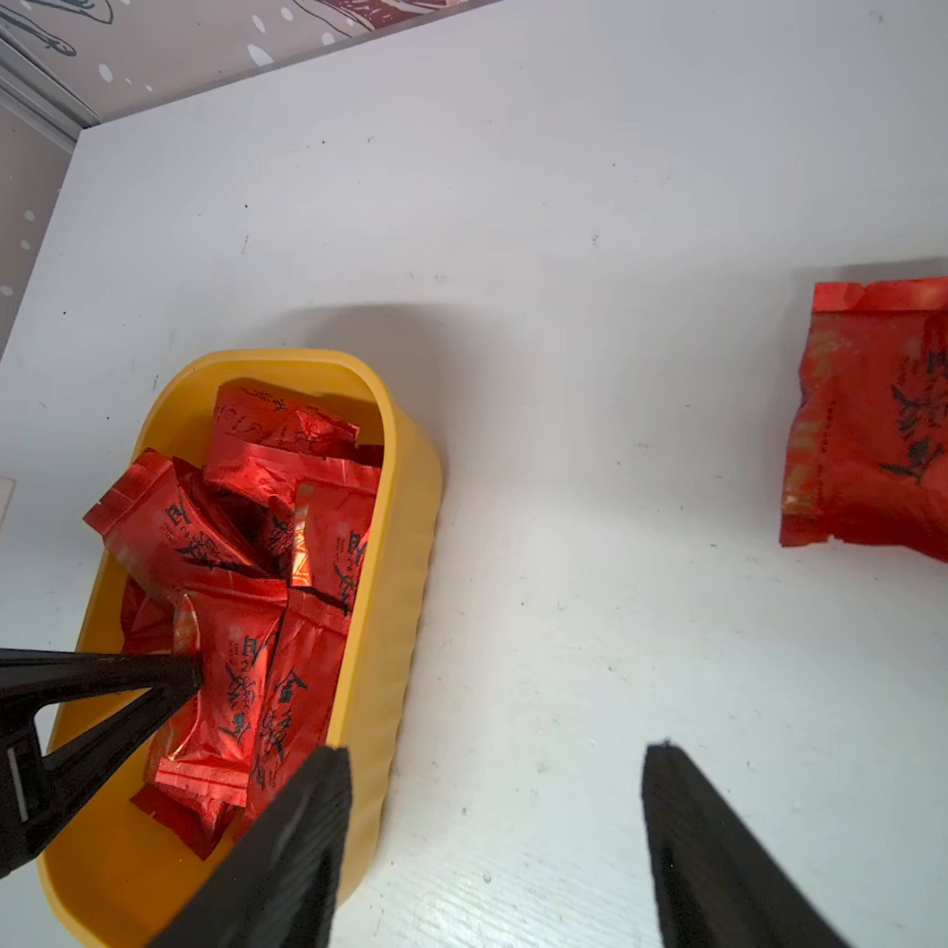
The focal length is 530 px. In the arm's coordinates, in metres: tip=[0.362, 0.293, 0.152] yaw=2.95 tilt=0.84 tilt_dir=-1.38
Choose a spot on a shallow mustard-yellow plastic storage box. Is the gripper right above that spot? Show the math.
Shallow mustard-yellow plastic storage box: pixel (122, 874)
Spot straight below the gripper: (624, 703)
Gap right in the picture ≈ -0.220 m
Gap up in the picture ≈ -0.073 m
Picture right, in the arm's axes = (cos(yaw), sin(yaw)) = (cos(2.95), sin(2.95)) = (-0.982, 0.190)
Picture up, in the arm's axes = (-sin(yaw), cos(yaw)) = (-0.190, -0.982)
Move = gap right × picture right + gap up × picture up = -0.220 × (-0.982, 0.190) + (-0.073) × (-0.190, -0.982) = (0.230, 0.030) m
Target = tip + move = (0.362, 0.293) + (0.230, 0.030) = (0.592, 0.323) m
Distance to move = √(0.230² + 0.030²) = 0.232 m
Lined up (within 0.02 m)? 0.232 ≥ 0.02, so no
